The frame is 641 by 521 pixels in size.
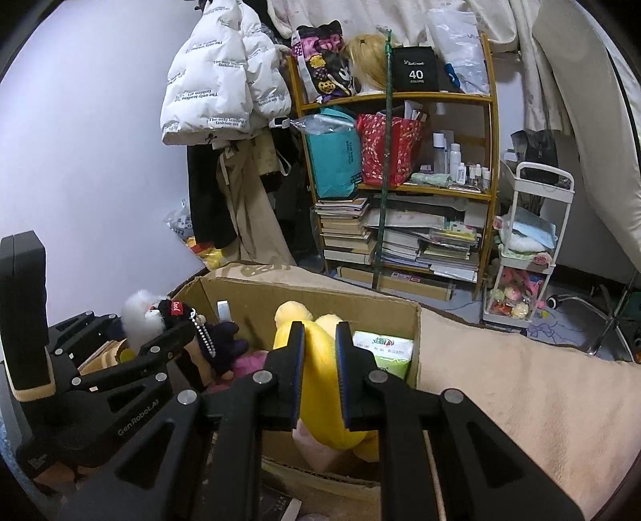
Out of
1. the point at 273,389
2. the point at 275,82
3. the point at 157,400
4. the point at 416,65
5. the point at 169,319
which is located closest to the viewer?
the point at 273,389

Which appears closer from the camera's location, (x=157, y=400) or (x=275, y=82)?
(x=157, y=400)

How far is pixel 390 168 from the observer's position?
756 millimetres

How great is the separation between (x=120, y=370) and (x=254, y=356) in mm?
163

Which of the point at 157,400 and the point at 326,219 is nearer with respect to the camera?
the point at 157,400

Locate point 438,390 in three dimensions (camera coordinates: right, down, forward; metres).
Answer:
(0.128, 0.135, 0.221)

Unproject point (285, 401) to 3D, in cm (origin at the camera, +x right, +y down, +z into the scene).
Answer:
(-1.1, 4.2, 6.9)

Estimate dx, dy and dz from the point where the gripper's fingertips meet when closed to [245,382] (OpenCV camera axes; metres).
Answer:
(-0.025, 0.002, -0.057)

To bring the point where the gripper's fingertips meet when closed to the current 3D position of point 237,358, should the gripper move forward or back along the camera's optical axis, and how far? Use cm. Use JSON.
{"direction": "forward", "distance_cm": 10.3}

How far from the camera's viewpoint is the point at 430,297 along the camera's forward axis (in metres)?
0.934

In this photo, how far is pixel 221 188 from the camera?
917 mm

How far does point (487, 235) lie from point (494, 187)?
178 mm

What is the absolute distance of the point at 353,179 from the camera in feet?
2.774

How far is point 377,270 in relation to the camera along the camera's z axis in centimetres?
93.7

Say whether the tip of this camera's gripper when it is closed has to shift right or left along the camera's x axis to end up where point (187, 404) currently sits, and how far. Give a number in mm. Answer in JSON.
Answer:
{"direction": "left", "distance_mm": 42}

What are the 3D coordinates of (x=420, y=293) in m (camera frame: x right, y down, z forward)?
(0.415, 0.113, 0.957)

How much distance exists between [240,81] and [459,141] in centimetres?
82.0

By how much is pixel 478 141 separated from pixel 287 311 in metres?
1.009

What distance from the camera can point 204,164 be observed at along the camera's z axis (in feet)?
2.752

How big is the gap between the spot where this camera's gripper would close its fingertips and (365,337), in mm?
90

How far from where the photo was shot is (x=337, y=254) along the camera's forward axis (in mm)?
1053

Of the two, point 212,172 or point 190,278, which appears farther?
point 190,278

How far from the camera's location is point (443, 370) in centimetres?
24.1

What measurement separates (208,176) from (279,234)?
388 mm

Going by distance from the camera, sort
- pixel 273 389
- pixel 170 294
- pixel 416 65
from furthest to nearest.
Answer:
pixel 170 294, pixel 416 65, pixel 273 389

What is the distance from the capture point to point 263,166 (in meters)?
0.938

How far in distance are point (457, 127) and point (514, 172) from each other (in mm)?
424
